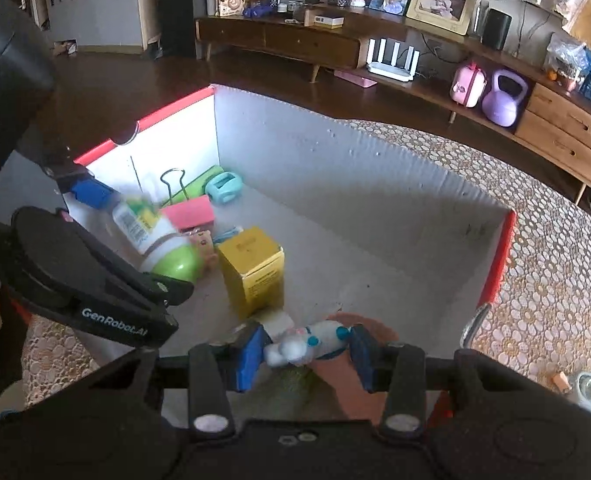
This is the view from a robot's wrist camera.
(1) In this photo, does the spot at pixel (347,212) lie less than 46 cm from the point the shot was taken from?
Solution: yes
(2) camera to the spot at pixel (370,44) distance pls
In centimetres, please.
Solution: 142.2
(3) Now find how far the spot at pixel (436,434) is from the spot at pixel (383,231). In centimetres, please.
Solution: 22.3
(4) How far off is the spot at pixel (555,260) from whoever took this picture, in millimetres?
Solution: 295
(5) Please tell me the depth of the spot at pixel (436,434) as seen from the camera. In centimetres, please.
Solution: 4.9
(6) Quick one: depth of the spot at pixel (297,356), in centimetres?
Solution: 12.8
